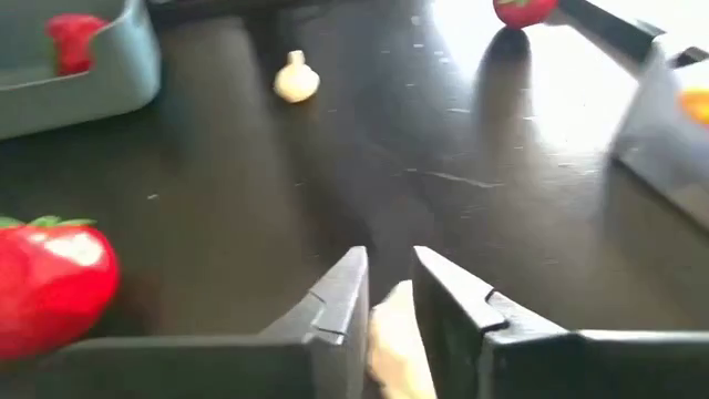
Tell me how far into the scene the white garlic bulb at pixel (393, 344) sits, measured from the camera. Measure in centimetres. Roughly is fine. 15 cm
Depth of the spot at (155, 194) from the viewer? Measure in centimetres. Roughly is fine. 27 cm
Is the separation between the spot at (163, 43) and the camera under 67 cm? yes
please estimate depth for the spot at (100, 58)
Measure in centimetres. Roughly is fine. 28 cm
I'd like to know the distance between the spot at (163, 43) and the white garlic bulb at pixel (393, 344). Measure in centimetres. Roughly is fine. 45 cm
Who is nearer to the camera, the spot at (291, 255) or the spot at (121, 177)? the spot at (291, 255)
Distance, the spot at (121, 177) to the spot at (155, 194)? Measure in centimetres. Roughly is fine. 4 cm
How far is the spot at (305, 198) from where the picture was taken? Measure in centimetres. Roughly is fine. 26 cm
